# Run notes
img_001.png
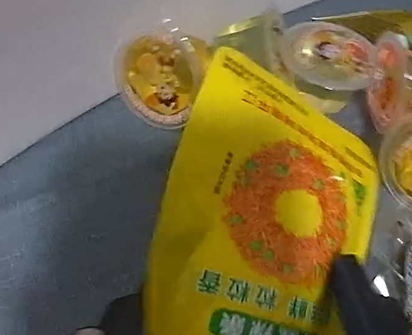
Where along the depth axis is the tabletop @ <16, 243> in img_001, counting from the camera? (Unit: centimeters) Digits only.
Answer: 14.9
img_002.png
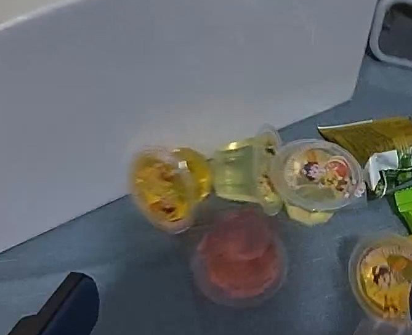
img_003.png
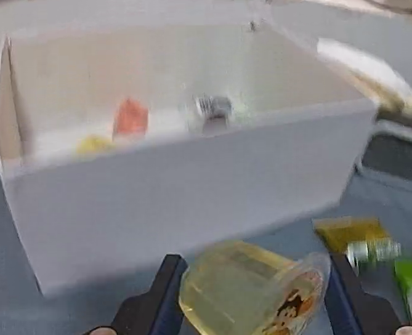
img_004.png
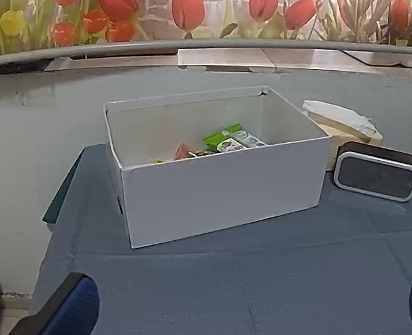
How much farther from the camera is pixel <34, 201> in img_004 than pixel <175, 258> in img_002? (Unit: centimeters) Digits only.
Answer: 66.6
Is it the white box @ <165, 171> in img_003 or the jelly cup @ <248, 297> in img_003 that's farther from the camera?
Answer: white box
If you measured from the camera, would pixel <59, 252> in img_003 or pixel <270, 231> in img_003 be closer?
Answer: pixel <59, 252> in img_003
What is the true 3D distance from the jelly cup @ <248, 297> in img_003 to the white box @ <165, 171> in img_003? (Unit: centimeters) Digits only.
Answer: 14.2
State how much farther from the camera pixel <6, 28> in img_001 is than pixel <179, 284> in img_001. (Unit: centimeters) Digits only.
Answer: 2.3
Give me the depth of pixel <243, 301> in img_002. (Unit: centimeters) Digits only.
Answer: 17.1
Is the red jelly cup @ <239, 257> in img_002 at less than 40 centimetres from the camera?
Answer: Yep.
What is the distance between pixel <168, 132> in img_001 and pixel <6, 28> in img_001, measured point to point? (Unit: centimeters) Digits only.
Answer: 8.8
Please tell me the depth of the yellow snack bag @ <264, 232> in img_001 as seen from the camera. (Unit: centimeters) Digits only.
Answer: 11.2
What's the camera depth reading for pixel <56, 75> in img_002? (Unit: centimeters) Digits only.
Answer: 14.2
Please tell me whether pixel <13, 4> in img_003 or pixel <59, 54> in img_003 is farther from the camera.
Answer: pixel <13, 4> in img_003
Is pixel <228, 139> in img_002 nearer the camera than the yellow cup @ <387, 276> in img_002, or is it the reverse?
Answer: yellow cup @ <387, 276> in img_002
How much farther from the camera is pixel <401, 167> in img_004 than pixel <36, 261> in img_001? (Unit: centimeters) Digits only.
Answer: 39.4
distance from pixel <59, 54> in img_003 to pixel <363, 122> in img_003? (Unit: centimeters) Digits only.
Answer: 29.5
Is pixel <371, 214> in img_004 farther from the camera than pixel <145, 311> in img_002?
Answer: Yep.
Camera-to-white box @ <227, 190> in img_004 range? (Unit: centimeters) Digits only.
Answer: 47.9
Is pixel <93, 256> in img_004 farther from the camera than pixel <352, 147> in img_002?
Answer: Yep.
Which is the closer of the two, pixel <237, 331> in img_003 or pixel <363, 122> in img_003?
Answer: pixel <237, 331> in img_003
